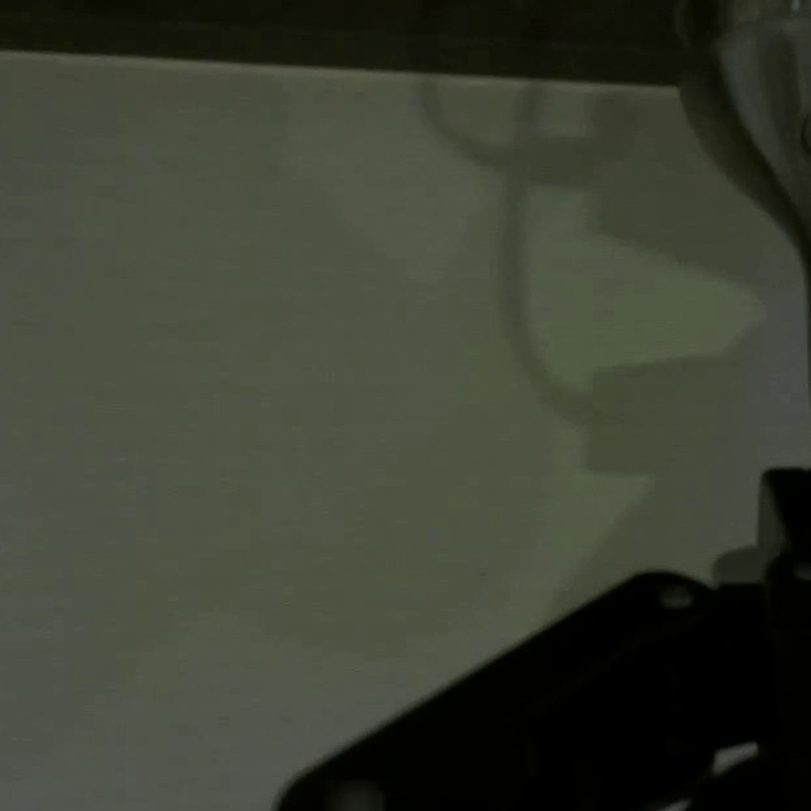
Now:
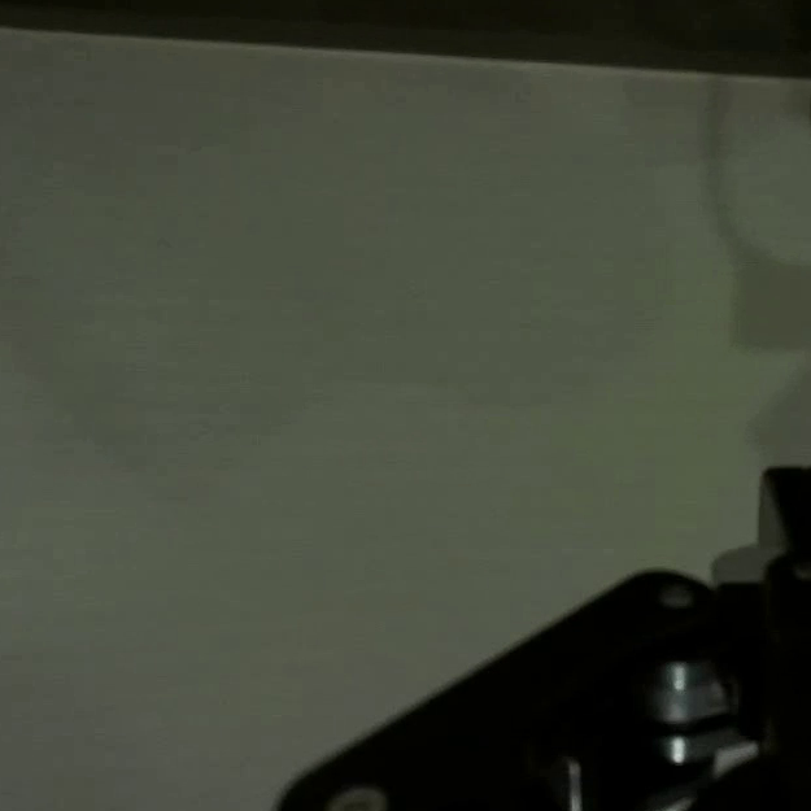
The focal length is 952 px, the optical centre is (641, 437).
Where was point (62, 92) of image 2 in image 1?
out of view
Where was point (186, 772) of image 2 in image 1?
out of view
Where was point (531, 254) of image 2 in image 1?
[349, 300]
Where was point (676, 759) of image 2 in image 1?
moved
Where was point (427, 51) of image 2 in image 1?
[207, 61]
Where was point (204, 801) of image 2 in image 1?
out of view
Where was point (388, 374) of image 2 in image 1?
[172, 455]
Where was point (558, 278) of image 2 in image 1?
[384, 327]
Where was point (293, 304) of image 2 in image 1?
[42, 374]
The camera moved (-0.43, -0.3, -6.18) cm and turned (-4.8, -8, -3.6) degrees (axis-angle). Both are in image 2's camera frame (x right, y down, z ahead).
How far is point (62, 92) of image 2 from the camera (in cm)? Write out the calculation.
Match in image 1: out of view, so can't triangulate
Estimated depth ≈ 39.9 cm
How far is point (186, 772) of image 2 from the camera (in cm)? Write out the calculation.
Match in image 1: out of view, so can't triangulate
Estimated depth ≈ 39.1 cm
